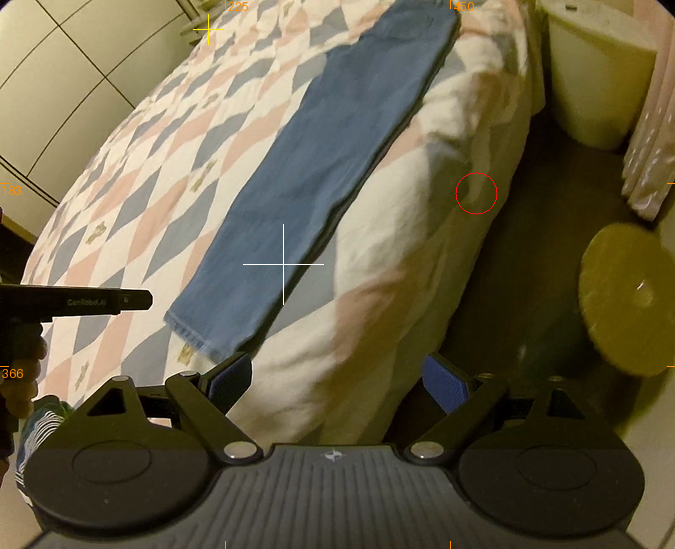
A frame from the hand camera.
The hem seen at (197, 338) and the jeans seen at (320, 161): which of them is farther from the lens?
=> the jeans
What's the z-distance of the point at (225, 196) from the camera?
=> roughly 49.8 cm
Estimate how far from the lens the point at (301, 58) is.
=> roughly 64.8 cm
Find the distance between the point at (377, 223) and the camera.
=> roughly 35.2 cm
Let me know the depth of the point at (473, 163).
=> roughly 44.3 cm
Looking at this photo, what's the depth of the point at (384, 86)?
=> roughly 47.4 cm
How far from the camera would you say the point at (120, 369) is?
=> roughly 42.0 cm
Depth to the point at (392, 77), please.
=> roughly 47.8 cm
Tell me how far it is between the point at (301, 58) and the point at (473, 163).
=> roughly 52.9 cm
